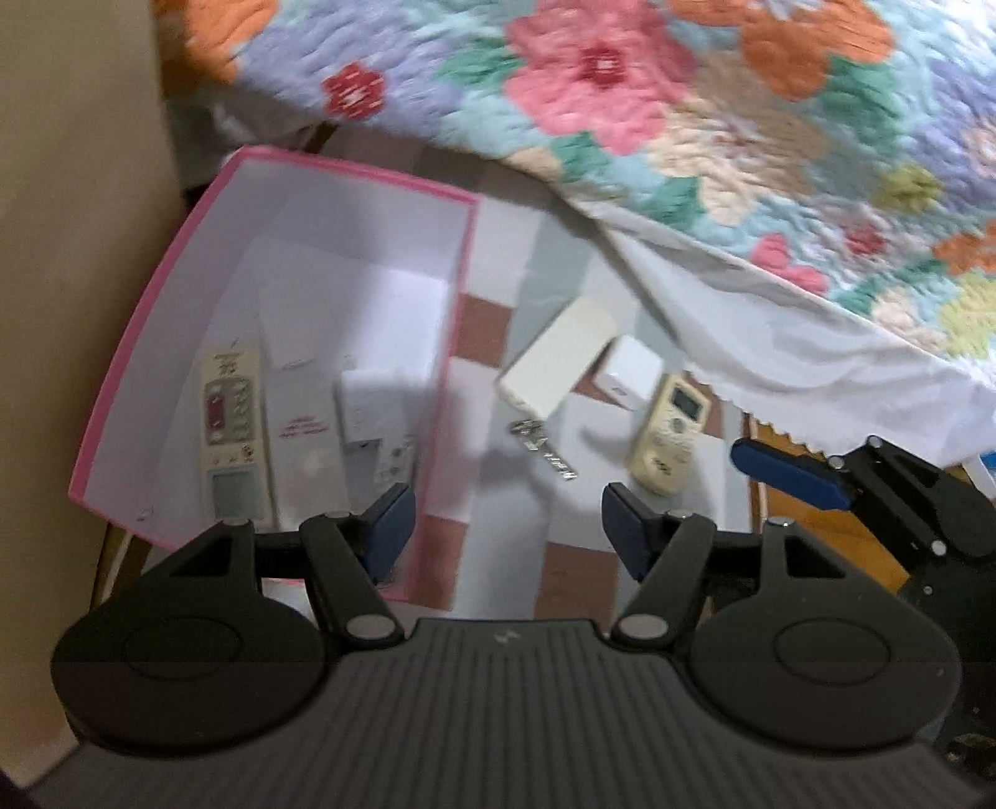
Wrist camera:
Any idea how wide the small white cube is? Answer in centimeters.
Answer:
Around 5.7 centimeters across.
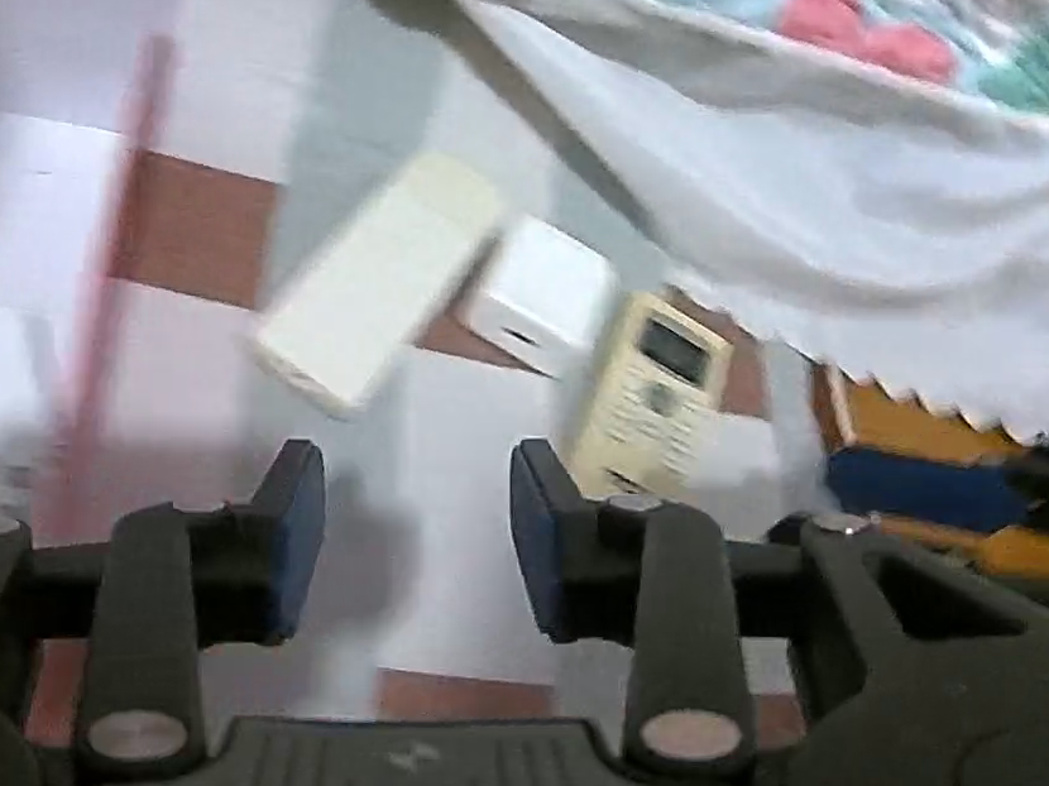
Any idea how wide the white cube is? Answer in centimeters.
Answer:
Around 5.7 centimeters across.
